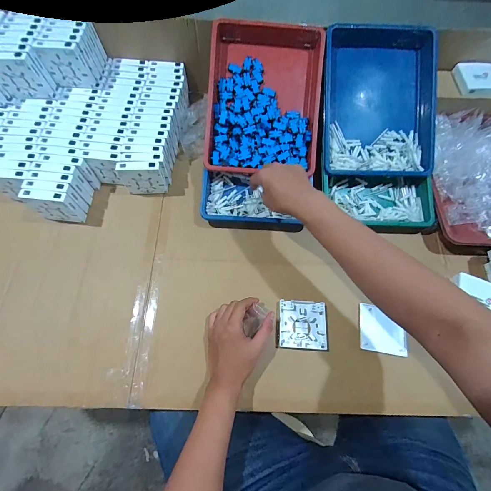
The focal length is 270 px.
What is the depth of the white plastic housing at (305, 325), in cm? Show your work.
Endpoints: (302, 300), (302, 350)
Physical size ≈ 9.5 cm
Size in the image = 350 − 300 = 50 px
Distance = focal length × physical size ÷ size in the image = 270 × 9.5 ÷ 50 = 51.3 cm
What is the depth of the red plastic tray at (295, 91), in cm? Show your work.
Endpoints: (251, 20), (251, 174)
Physical size ≈ 33.5 cm
Size in the image = 174 − 20 = 154 px
Distance = focal length × physical size ÷ size in the image = 270 × 33.5 ÷ 154 = 58.7 cm
